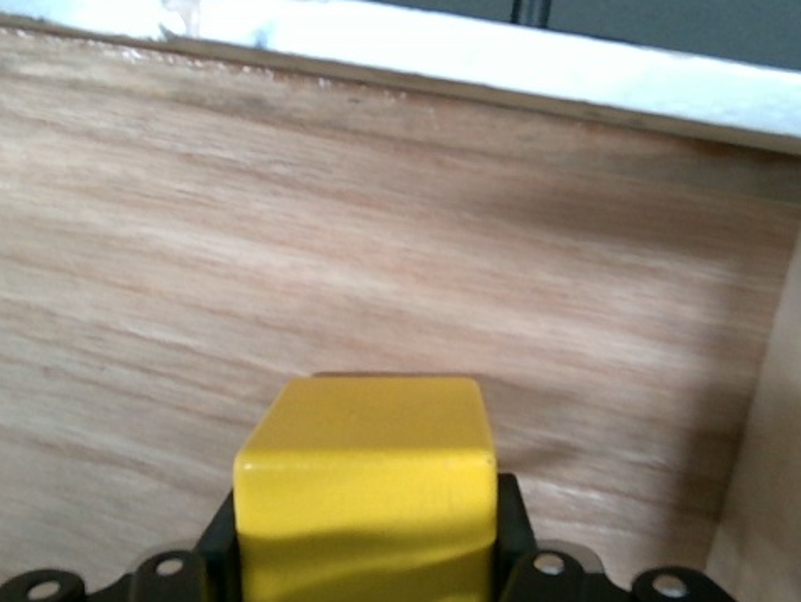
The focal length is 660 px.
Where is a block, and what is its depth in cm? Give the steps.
Pixel: (365, 528)
Opposite edges: (237, 532), (495, 532)
Span in pixels = 495 - 237 = 258 px
Real span ~ 5.0 cm
Depth = focal length * real span / span in pixels = 660 * 5.0 / 258 = 12.8 cm
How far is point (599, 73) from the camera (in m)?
0.092
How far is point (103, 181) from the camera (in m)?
0.169
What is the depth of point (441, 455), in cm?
12.5
